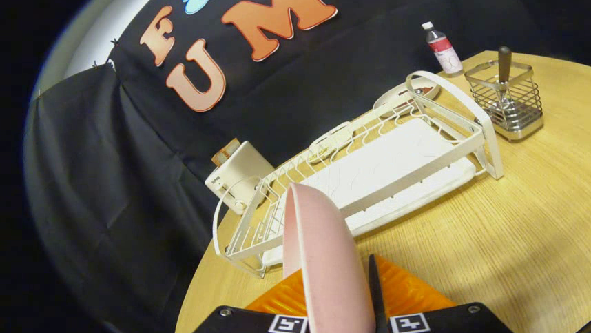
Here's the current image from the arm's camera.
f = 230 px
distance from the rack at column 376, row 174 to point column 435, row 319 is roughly 31.7 cm
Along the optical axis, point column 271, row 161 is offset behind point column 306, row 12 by 35.7 cm.
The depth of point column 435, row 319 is 5.3 cm.
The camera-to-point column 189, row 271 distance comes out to 79.6 cm.
